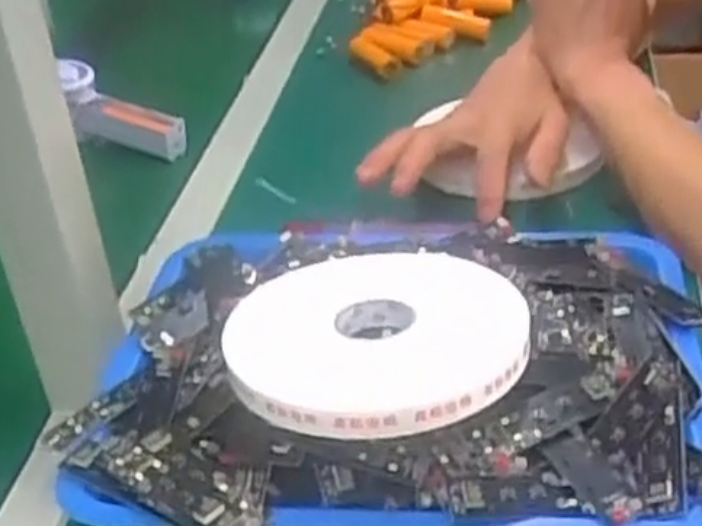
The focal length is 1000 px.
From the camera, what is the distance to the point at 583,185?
0.773 metres

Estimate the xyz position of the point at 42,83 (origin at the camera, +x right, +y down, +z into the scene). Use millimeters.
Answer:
(-148, -86, 494)

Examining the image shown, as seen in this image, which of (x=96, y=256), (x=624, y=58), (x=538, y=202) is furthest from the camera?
(x=624, y=58)

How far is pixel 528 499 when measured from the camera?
46.1 cm

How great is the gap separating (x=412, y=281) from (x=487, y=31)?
61.3cm

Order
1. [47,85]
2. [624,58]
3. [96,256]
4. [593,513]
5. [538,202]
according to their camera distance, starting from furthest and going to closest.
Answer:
[624,58] > [538,202] > [96,256] > [47,85] > [593,513]

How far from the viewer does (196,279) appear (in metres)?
0.646

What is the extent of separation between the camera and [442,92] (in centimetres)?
111.0

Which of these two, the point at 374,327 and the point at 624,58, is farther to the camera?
the point at 624,58

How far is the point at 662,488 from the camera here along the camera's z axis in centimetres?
45.4

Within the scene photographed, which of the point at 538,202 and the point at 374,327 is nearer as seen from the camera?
the point at 374,327

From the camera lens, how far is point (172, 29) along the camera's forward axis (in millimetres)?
1427

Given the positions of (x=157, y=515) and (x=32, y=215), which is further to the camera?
(x=32, y=215)

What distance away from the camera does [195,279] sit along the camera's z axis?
64.8cm

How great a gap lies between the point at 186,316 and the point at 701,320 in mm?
304

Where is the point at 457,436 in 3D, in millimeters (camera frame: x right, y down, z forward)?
(51, 83, 475)

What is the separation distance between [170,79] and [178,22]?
0.150 metres

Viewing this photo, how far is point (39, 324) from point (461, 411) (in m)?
0.256

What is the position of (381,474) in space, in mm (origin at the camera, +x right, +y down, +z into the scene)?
(15, 102, 477)

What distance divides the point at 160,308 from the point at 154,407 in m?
0.105

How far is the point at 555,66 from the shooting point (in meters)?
0.807

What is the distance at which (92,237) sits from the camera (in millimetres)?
556

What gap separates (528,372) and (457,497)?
78 mm
